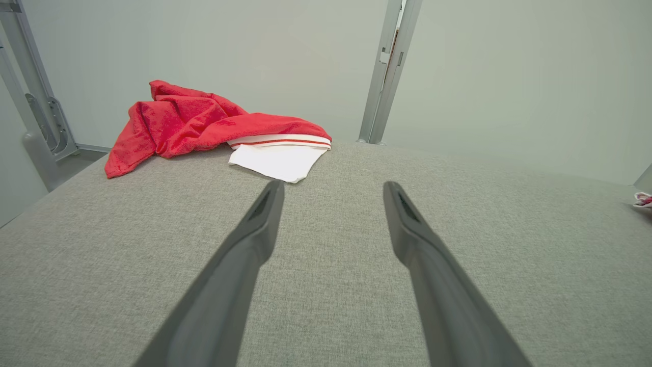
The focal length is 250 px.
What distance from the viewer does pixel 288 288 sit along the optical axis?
19.6cm

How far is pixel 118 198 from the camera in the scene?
0.845ft

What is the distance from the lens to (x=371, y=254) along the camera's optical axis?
0.232 m

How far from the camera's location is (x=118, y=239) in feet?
0.701

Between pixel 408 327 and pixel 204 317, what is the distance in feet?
0.582

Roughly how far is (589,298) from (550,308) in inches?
2.15

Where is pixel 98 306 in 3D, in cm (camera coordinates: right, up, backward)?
(-16.1, -9.4, -16.8)

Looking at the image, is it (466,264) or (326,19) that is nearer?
(466,264)

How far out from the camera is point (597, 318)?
205 mm

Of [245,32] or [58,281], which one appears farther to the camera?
[245,32]

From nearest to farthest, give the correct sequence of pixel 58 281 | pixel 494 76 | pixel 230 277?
pixel 230 277 → pixel 58 281 → pixel 494 76

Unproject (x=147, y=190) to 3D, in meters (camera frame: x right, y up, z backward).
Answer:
(-0.197, -0.017, -0.270)

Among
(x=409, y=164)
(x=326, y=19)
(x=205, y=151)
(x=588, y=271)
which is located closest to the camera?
(x=588, y=271)

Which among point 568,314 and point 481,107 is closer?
point 568,314

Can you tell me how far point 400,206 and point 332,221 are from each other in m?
0.177

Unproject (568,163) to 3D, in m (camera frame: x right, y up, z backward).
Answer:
(0.796, 0.037, -0.781)

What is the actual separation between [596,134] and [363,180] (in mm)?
889

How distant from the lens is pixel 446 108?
28.03 inches

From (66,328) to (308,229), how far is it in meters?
0.189

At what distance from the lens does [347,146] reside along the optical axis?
0.428m

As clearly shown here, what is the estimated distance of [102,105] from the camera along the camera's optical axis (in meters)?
0.750

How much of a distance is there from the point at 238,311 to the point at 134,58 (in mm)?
873

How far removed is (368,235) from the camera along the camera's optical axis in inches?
9.84
